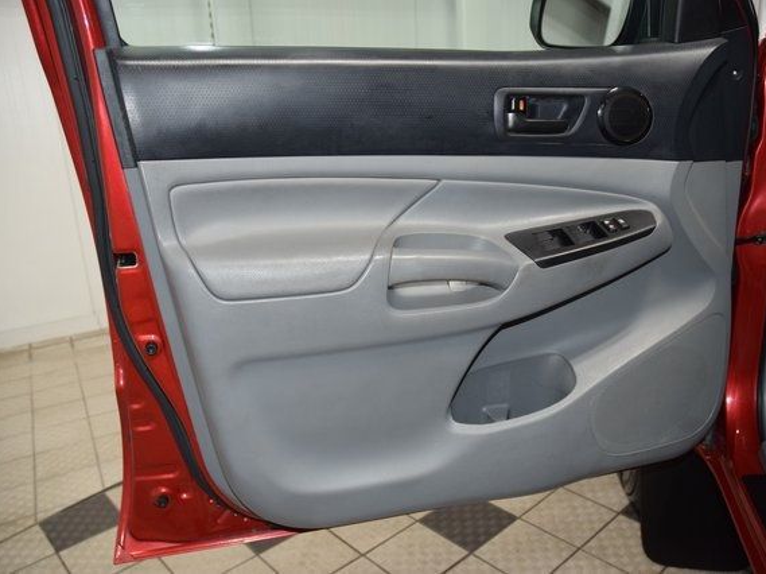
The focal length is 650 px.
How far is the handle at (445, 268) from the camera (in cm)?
95.9
